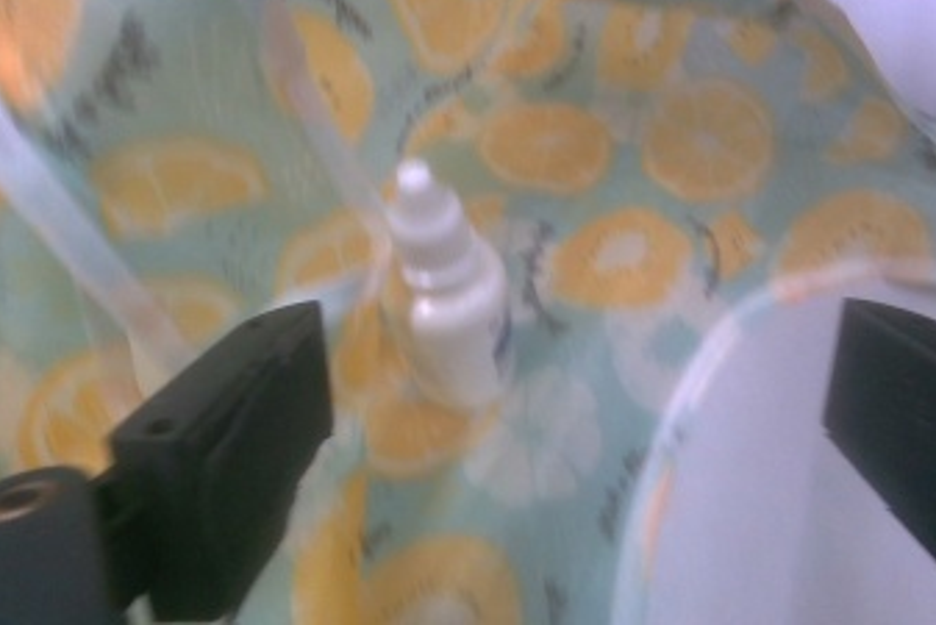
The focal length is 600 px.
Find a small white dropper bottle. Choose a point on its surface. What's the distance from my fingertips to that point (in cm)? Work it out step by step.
Where the fingertips would meet: pixel (574, 326), depth ≈ 11.2 cm
Small white dropper bottle: pixel (445, 304), depth ≈ 13.9 cm
Forward = object depth - fingertip depth = 13.9 - 11.2 = 2.7 cm
Right of the fingertips ≈ -2.7 cm
Down from the fingertips ≈ -0.4 cm
Straight-line distance = √(forward² + right² + down²) = √(2.7² + (-2.7)² + (-0.4)²) = 3.8 cm
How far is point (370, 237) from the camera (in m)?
0.207
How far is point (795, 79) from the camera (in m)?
0.221
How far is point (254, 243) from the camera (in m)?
0.207
